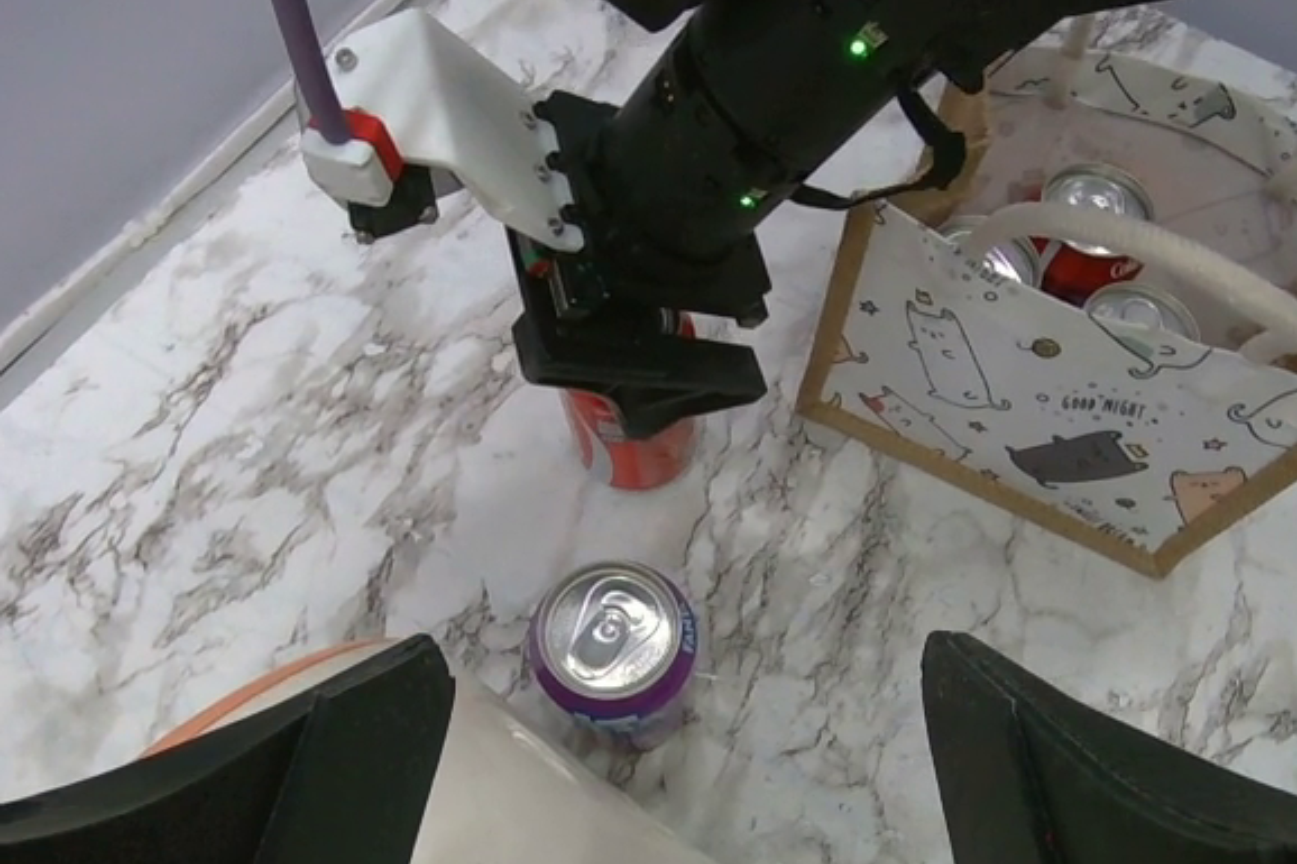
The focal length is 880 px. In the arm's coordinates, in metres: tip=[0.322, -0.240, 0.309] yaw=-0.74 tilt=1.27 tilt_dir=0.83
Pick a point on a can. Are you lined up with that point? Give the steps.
Can: pixel (615, 627)
Spot straight below the gripper: (691, 820)
Offset right in the image ≈ -0.028 m
Offset up in the image ≈ 0.059 m
Image right, in the arm's axes = (cos(yaw), sin(yaw)) = (cos(-0.74), sin(-0.74)) = (0.738, -0.674)
Image up, in the arm's axes = (-sin(yaw), cos(yaw)) = (0.674, 0.738)
Move = offset right × image right + offset up × image up = -0.028 × (0.738, -0.674) + 0.059 × (0.674, 0.738) = (0.019, 0.062) m
New position = tip + move = (0.322, -0.240) + (0.019, 0.062) = (0.341, -0.178) m
Distance to move = √(0.019² + 0.062²) = 0.065 m
Lined up (within 0.02 m)? 0.065 ≥ 0.02, so no
